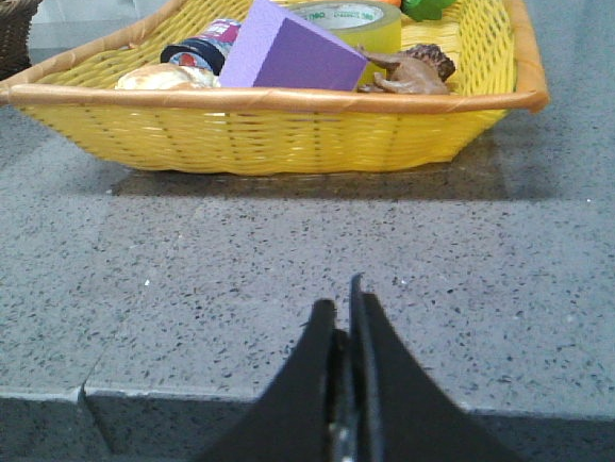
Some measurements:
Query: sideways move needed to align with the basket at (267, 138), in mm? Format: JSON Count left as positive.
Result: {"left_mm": 41}
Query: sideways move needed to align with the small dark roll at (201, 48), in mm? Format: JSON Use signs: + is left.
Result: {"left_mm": 106}
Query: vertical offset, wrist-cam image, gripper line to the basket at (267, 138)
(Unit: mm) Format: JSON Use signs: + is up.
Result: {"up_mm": 2}
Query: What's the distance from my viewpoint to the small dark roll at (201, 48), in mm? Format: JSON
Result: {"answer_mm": 392}
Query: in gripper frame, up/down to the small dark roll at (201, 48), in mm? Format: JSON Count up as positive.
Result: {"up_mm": 35}
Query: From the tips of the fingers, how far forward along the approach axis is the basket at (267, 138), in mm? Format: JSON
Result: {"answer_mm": 168}
